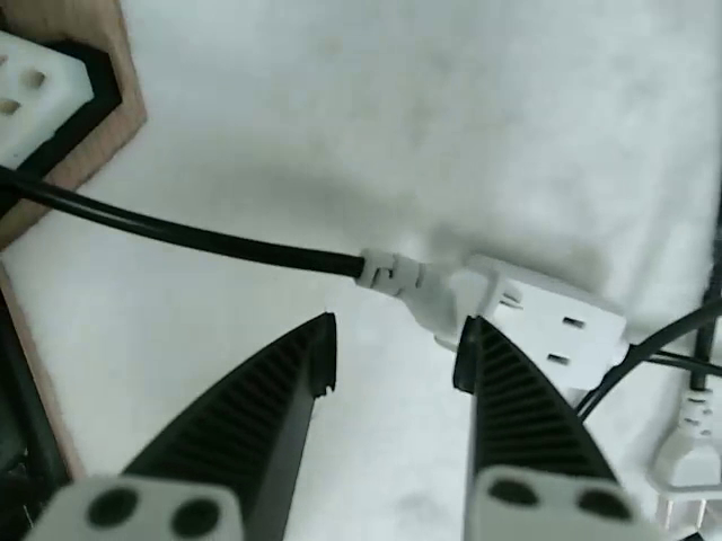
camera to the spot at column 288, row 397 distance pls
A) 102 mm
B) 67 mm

A)

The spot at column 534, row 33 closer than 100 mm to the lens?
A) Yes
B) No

B)

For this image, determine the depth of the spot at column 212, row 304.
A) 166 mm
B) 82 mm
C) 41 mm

A)

